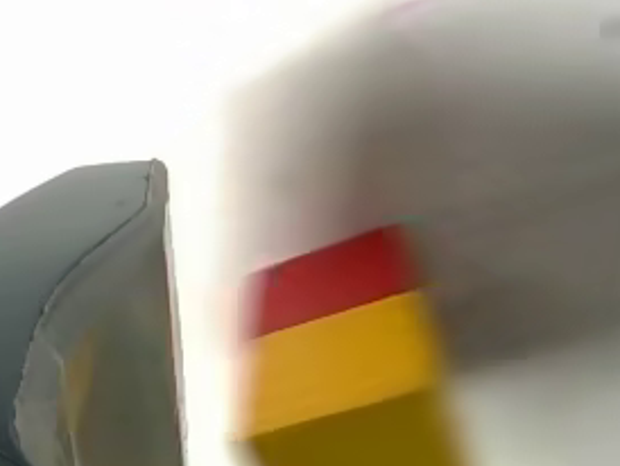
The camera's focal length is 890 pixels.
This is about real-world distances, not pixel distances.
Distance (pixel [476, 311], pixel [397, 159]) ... 5 cm.
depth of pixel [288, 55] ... 22 cm.
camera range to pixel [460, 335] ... 25 cm.
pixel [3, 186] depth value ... 24 cm.
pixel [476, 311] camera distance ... 25 cm.
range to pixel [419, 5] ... 22 cm.
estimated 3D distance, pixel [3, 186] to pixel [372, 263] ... 10 cm.
